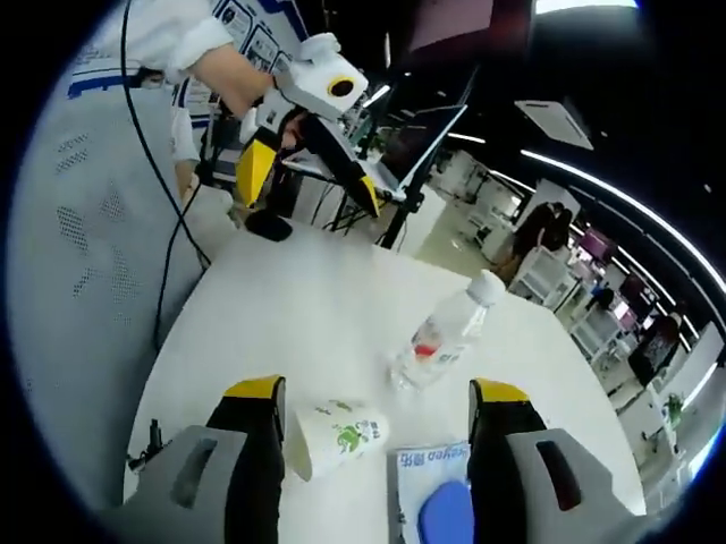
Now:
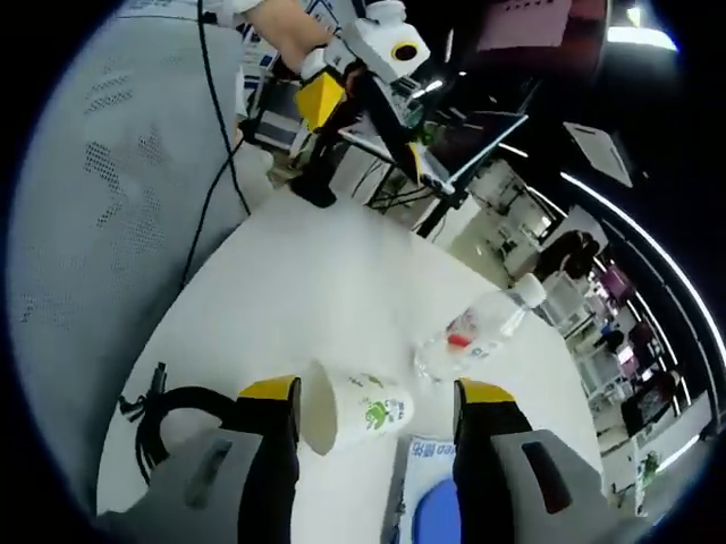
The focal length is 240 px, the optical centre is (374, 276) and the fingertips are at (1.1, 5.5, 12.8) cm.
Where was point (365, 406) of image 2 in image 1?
[335, 432]
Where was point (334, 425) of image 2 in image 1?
[307, 455]
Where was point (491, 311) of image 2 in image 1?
[451, 315]
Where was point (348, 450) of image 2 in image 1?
[329, 474]
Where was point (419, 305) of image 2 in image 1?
[387, 318]
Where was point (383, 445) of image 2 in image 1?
[369, 463]
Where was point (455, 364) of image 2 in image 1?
[426, 373]
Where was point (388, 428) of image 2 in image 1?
[365, 448]
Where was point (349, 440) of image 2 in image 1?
[327, 465]
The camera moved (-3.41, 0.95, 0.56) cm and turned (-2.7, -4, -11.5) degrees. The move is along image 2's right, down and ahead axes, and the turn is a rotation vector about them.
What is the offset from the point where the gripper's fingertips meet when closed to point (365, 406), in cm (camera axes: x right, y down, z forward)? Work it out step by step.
Same point in image 1: (335, 432)
Lens distortion: too large to triangulate
Estimated depth ≈ 15.4 cm
Right of the camera ≈ -0.7 cm
Down from the camera ≈ 9.3 cm
From the fingertips = (right, down, depth) − fingertips = (-0.7, 9.3, 15.4) − (1.1, 5.5, 12.8) = (-1.8, 3.8, 2.6) cm
Would closing now pinch that exact spot? no
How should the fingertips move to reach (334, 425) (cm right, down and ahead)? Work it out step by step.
Same point in image 1: (307, 455)
Lens distortion: too large to triangulate
Estimated depth ≈ 13.3 cm
Right of the camera ≈ -2.6 cm
Down from the camera ≈ 9.7 cm
From the fingertips = (right, down, depth) − fingertips = (-2.6, 9.7, 13.3) − (1.1, 5.5, 12.8) = (-3.7, 4.2, 0.5) cm
Would closing now pinch that exact spot? no
